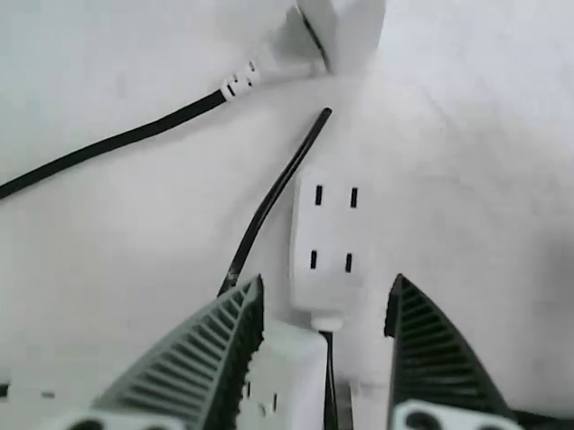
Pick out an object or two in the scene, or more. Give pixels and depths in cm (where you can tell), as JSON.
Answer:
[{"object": "desk", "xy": [467, 134], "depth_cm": 13.9}, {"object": "white outlet socket", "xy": [331, 233]}]

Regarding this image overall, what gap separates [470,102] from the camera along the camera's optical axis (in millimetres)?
138

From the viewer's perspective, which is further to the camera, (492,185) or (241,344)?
(492,185)

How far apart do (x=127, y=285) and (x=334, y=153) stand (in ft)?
0.297

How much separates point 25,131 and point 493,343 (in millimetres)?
182

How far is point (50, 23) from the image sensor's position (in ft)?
0.465

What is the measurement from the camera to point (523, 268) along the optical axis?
0.140 m

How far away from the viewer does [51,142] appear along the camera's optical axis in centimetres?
14.7

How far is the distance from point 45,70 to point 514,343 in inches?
7.45

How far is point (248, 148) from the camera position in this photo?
14.3 cm

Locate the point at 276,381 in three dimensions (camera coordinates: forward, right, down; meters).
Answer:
(0.135, -0.004, 0.054)

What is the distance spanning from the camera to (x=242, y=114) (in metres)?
0.141

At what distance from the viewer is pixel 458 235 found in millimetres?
142

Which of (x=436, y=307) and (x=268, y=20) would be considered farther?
(x=268, y=20)

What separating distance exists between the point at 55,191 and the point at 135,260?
3.9cm

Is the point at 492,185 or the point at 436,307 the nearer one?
the point at 436,307

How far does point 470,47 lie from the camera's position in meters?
0.136

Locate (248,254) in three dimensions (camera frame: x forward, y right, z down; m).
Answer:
(0.148, -0.014, 0.014)
